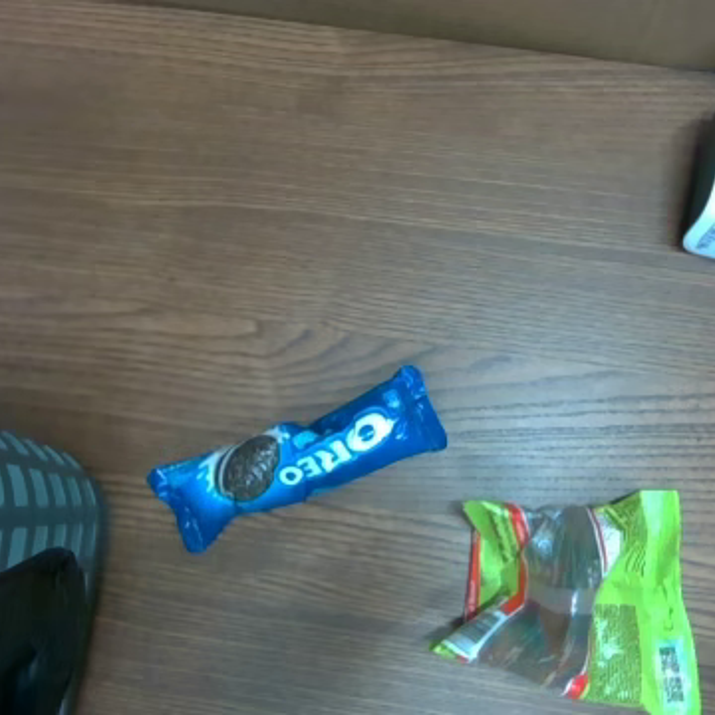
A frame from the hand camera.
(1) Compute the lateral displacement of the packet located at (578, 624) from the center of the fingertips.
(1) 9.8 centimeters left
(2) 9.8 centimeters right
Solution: 2
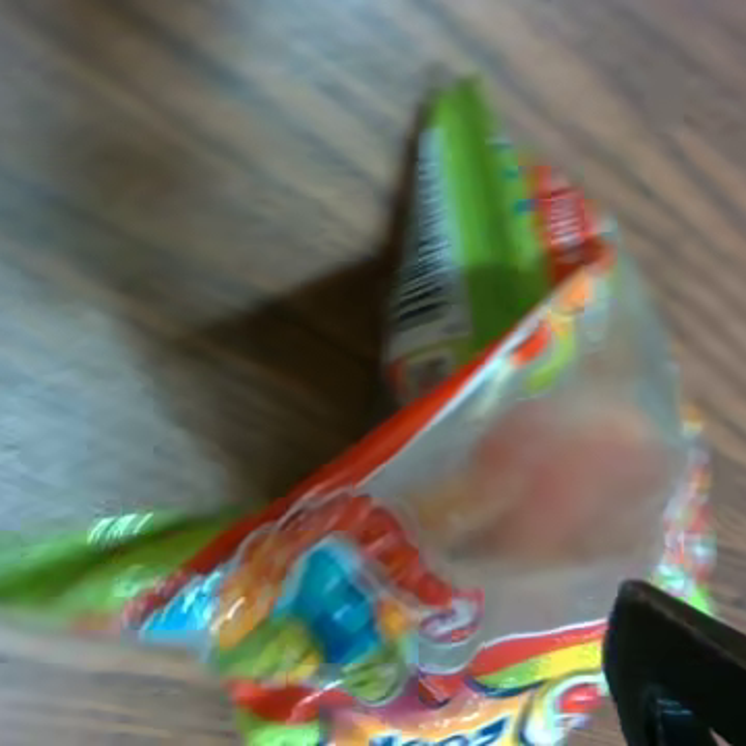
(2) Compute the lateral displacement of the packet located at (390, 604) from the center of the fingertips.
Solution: 2.0 centimeters right
